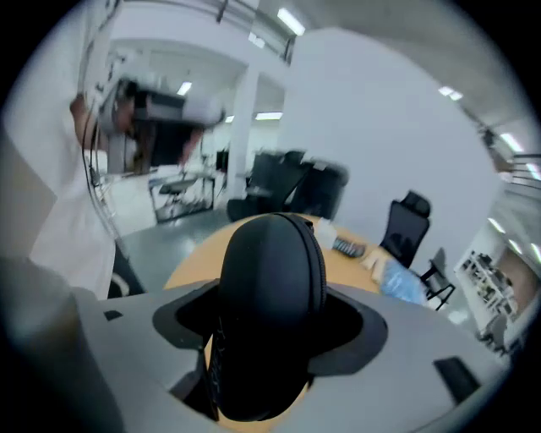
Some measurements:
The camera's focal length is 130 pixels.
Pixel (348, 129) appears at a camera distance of 4.3 ft.
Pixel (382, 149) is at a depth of 3.7 ft.
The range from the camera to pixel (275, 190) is 4.3 ft.
